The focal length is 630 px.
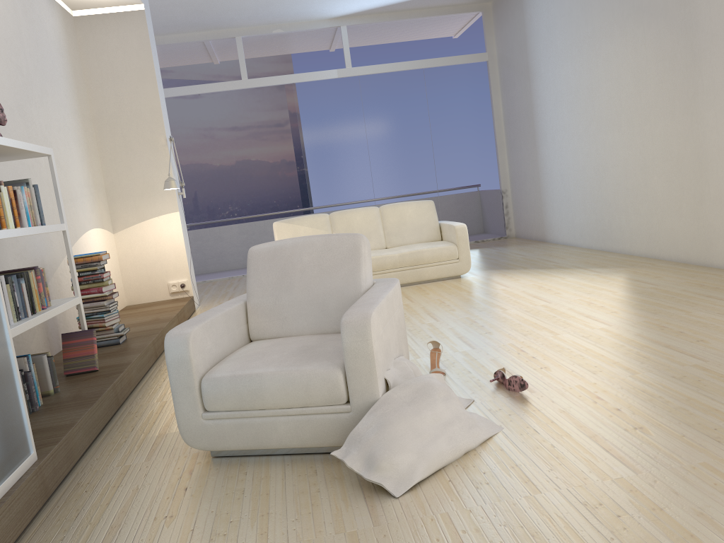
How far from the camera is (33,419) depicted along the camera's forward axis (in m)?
3.06

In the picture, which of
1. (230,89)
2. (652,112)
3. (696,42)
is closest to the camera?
(696,42)

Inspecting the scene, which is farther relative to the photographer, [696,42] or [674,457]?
[696,42]

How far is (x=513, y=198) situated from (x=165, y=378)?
692cm

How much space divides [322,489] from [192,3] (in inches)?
278

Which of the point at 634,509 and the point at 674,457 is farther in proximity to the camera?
the point at 674,457

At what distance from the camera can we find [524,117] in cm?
887

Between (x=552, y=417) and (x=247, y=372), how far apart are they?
4.25 feet

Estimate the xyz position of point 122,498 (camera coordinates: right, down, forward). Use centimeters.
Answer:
(-93, 88, 243)

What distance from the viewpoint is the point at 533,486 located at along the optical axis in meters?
2.10

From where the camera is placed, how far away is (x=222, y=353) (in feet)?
9.51

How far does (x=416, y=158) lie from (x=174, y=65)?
4.36 meters

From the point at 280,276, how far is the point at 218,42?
7.30 m

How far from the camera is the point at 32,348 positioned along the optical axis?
4.24 metres

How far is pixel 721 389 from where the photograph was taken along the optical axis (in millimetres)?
2704

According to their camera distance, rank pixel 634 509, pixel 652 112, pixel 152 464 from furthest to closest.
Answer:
1. pixel 652 112
2. pixel 152 464
3. pixel 634 509

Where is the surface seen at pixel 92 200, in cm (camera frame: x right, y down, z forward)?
(-262, -69, 611)

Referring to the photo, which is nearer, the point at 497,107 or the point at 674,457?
the point at 674,457

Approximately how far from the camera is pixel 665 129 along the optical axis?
5.75m

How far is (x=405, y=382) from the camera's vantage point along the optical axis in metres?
2.56

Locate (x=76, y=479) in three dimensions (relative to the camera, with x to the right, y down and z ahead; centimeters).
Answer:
(-122, 89, 267)

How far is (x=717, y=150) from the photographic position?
202 inches

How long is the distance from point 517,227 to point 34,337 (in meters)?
7.26
